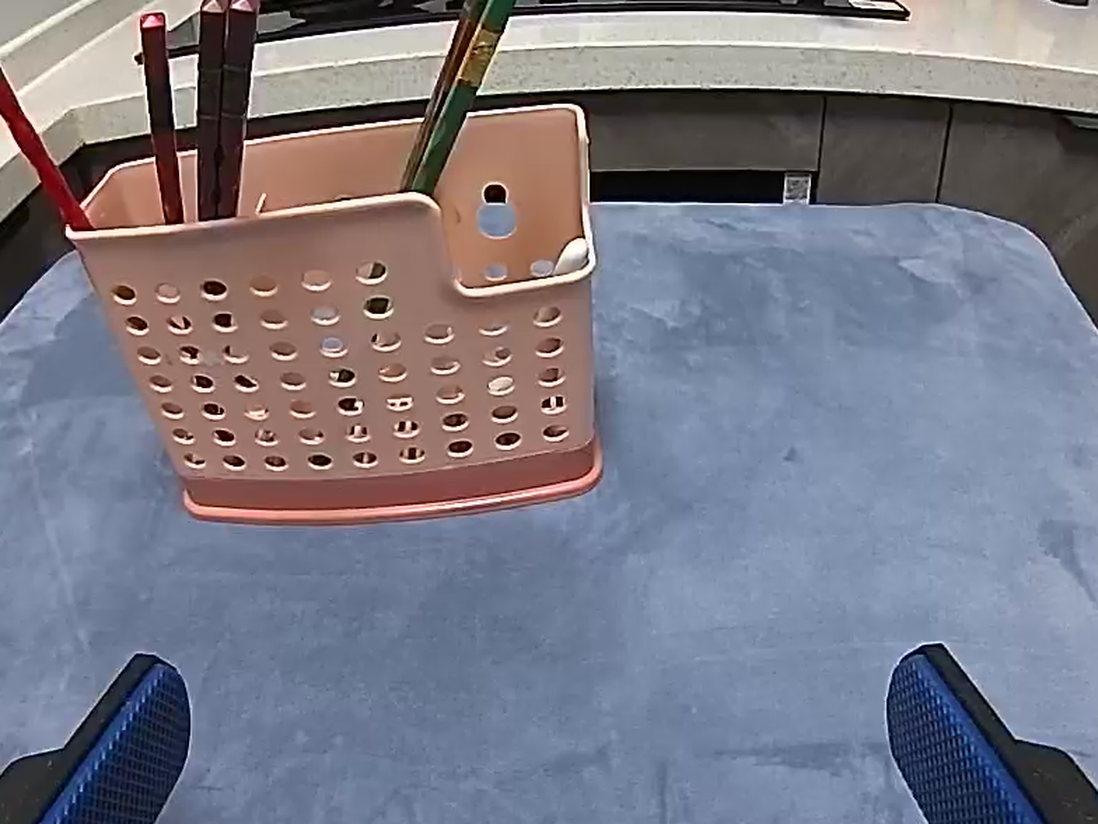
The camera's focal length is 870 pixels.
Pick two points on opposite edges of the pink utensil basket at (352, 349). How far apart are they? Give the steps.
Actual size ≈ 16.0 cm
Opposite edges: (322, 131), (366, 520)
Apparent size = √((366 − 322)² + (520 − 131)²) = 391 px
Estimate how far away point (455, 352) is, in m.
0.309
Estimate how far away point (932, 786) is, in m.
0.091
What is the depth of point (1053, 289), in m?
0.455
